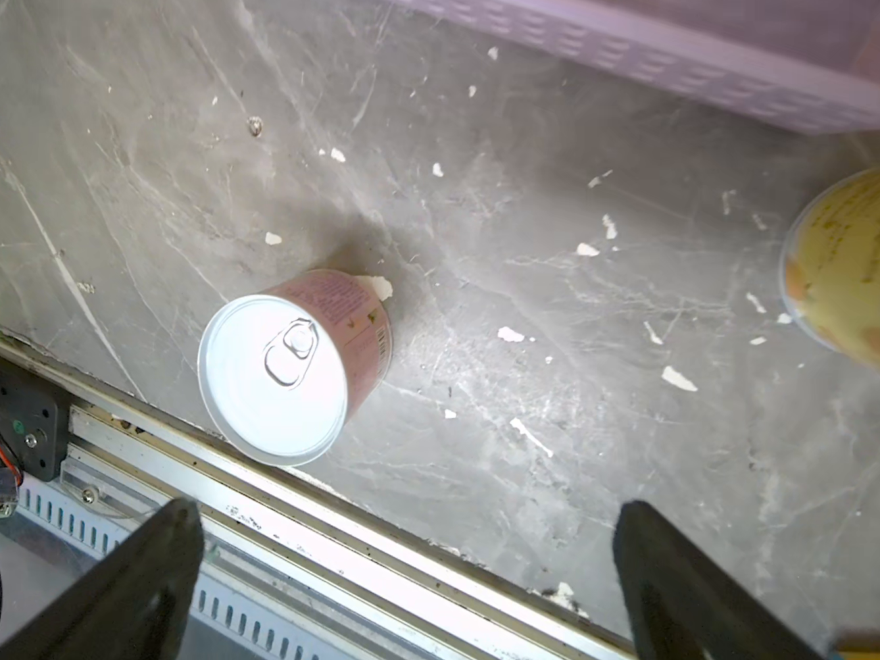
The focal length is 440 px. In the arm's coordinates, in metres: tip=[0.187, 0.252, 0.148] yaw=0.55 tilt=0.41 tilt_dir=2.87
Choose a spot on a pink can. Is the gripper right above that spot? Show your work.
Pink can: pixel (279, 373)
Where the gripper would land: (479, 325)
Offset right in the picture ≈ -0.082 m
Offset up in the picture ≈ -0.012 m
Picture right, in the arm's axes = (cos(yaw), sin(yaw)) = (cos(0.55), sin(0.55)) = (0.853, 0.523)
Picture up, in the arm's axes = (-sin(yaw), cos(yaw)) = (-0.523, 0.853)
Move = offset right × picture right + offset up × picture up = -0.082 × (0.853, 0.523) + (-0.012) × (-0.523, 0.853) = (-0.064, -0.053) m
Target = tip + move = (0.187, 0.252) + (-0.064, -0.053) = (0.123, 0.199) m
Length of the move = √((-0.064)² + (-0.053)²) = 0.083 m
Lined up (within 0.02 m)? 0.083 ≥ 0.02, so no
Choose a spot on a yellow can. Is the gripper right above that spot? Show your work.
Yellow can: pixel (874, 297)
Where the gripper would land: (479, 325)
Offset right in the picture ≈ 0.128 m
Offset up in the picture ≈ 0.035 m
Picture right, in the arm's axes = (cos(yaw), sin(yaw)) = (cos(0.55), sin(0.55)) = (0.853, 0.523)
Picture up, in the arm's axes = (-sin(yaw), cos(yaw)) = (-0.523, 0.853)
Move = offset right × picture right + offset up × picture up = 0.128 × (0.853, 0.523) + 0.035 × (-0.523, 0.853) = (0.091, 0.097) m
Target = tip + move = (0.187, 0.252) + (0.091, 0.097) = (0.278, 0.349) m
Length of the move = √(0.091² + 0.097²) = 0.133 m
Lined up (within 0.02 m)? 0.133 ≥ 0.02, so no
